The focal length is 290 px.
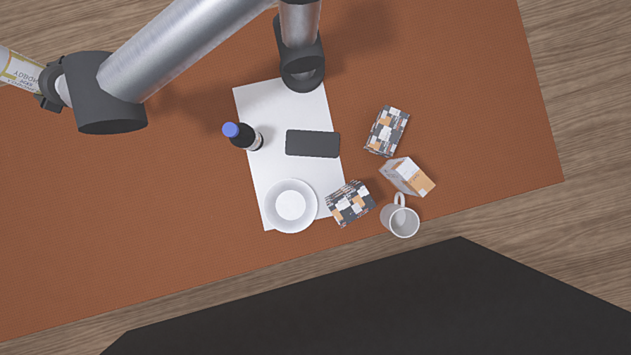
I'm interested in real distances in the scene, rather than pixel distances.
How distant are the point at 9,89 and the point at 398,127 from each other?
3.586 ft

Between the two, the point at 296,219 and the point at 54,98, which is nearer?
the point at 54,98

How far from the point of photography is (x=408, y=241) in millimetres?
1669

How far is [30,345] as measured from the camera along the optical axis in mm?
1679

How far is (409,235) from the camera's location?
73.6cm

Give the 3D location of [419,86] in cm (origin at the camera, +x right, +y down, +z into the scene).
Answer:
(29.5, -25.7, 83.3)

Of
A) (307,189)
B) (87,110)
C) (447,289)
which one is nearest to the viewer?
(87,110)

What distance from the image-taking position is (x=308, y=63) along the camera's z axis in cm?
63.4

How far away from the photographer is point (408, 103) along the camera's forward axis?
2.736ft

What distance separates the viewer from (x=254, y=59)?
2.726ft

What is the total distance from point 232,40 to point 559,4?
188.6 centimetres

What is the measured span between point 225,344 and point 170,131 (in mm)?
895

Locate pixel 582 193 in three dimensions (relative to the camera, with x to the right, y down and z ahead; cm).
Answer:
(151.6, 9.0, 166.4)

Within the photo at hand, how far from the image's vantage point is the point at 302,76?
0.760 meters

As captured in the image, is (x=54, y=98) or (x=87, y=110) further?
(x=54, y=98)

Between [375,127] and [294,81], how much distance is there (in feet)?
0.825

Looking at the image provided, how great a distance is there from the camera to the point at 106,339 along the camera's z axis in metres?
1.679

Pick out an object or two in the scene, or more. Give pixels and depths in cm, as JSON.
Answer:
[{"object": "phone", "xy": [312, 144], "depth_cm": 82.6}, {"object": "plate", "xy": [290, 206], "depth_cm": 83.4}, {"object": "box", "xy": [406, 177], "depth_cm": 65.6}]
